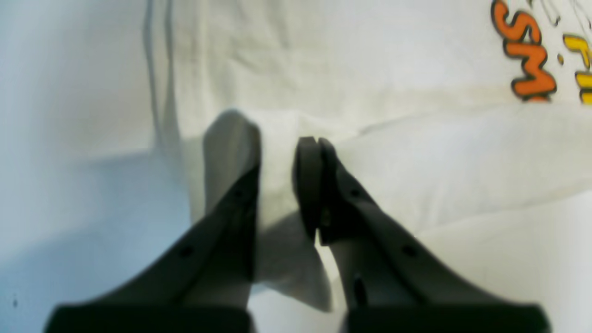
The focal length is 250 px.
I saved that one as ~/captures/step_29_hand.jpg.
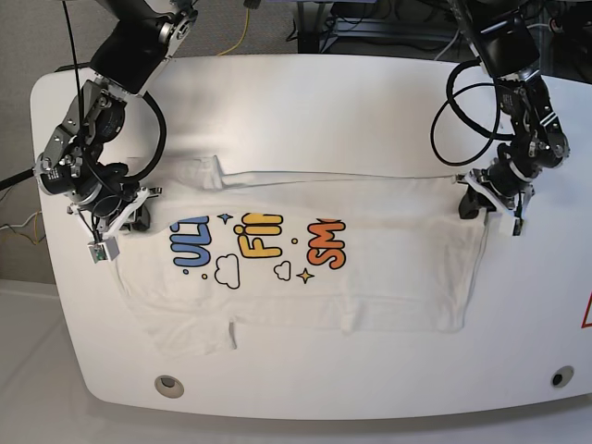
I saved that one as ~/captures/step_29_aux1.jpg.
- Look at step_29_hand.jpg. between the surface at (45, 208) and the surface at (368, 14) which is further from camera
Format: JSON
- {"value": "surface at (368, 14)"}
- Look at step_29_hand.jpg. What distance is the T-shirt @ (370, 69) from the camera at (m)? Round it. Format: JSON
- {"value_m": 0.17}
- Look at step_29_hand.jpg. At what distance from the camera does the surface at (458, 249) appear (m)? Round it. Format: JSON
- {"value_m": 0.17}
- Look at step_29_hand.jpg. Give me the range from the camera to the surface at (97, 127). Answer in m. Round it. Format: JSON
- {"value_m": 0.12}
